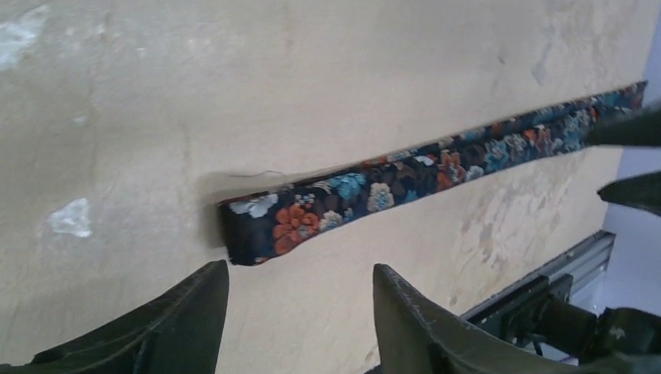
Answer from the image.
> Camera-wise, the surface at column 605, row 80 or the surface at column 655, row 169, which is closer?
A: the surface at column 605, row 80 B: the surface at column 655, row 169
A: the surface at column 605, row 80
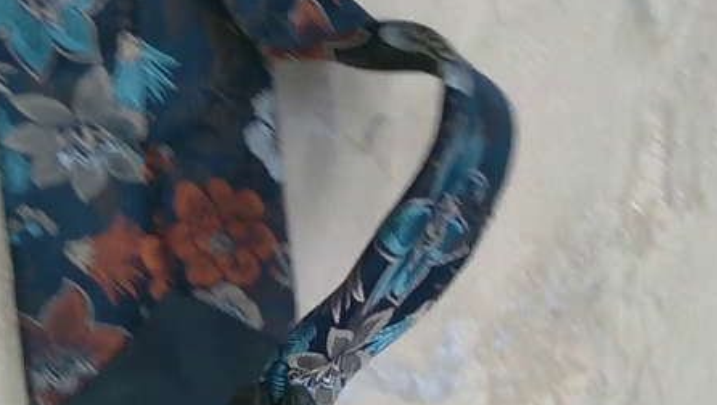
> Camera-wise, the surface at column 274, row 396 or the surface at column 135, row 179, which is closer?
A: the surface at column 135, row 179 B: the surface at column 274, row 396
B: the surface at column 274, row 396
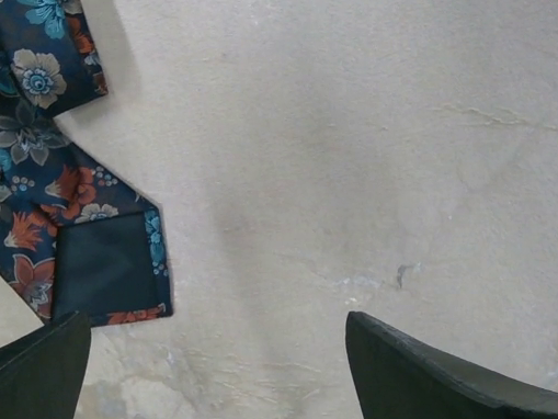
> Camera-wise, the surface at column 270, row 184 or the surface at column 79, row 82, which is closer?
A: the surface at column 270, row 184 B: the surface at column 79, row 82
B: the surface at column 79, row 82
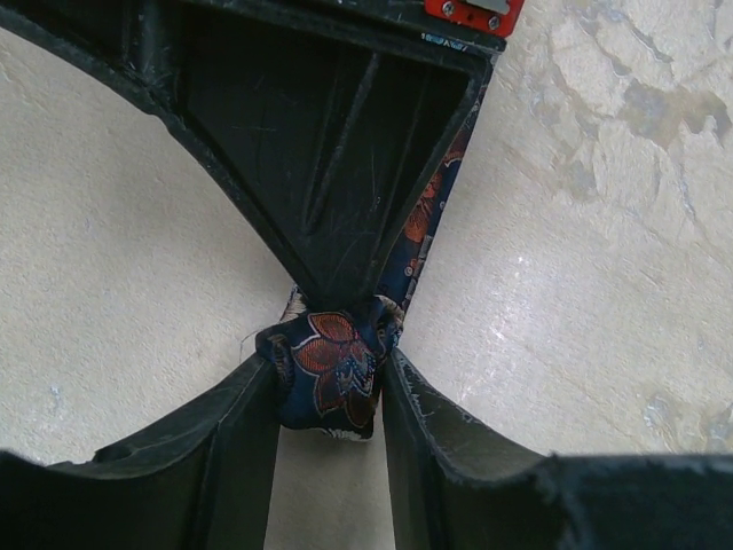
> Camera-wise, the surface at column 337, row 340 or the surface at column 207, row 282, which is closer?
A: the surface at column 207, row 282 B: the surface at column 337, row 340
B: the surface at column 337, row 340
